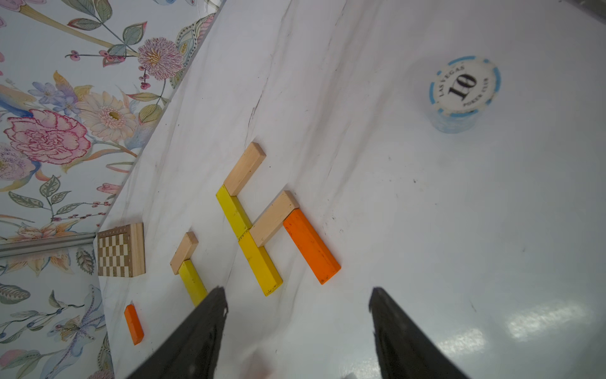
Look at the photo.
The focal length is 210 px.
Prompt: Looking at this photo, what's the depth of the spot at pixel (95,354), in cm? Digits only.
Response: 66.3

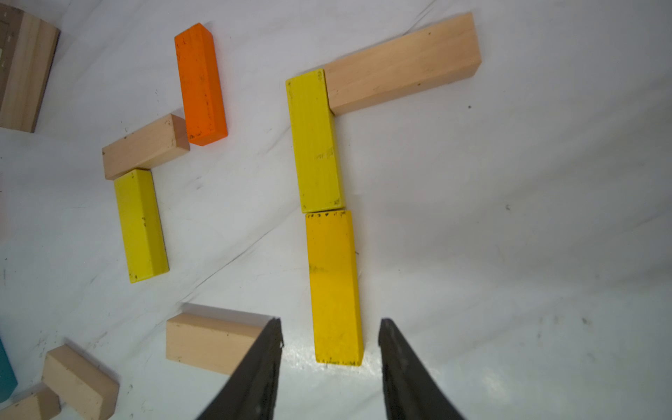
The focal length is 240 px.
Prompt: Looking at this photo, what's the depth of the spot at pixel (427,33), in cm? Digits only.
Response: 13.7

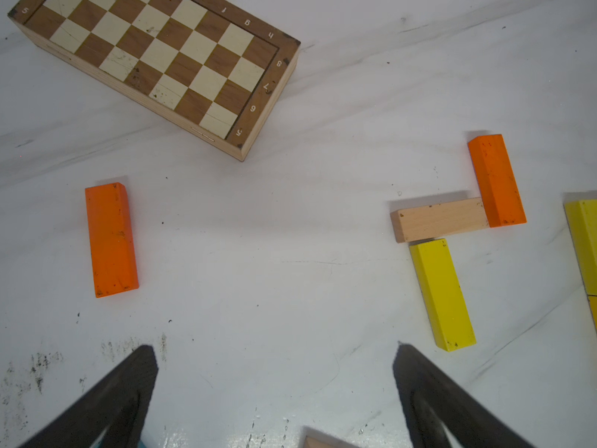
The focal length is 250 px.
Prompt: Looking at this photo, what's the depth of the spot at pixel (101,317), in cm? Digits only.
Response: 20.1

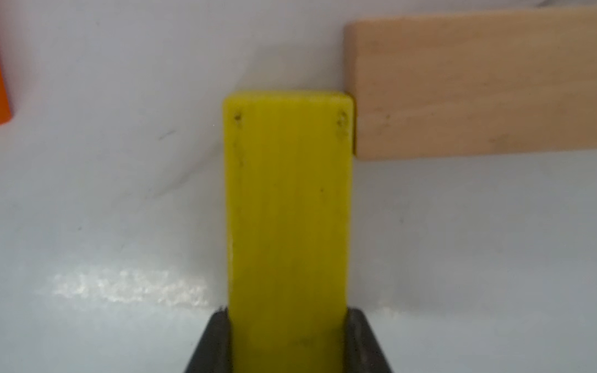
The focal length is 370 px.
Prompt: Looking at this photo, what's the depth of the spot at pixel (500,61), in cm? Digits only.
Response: 7.7

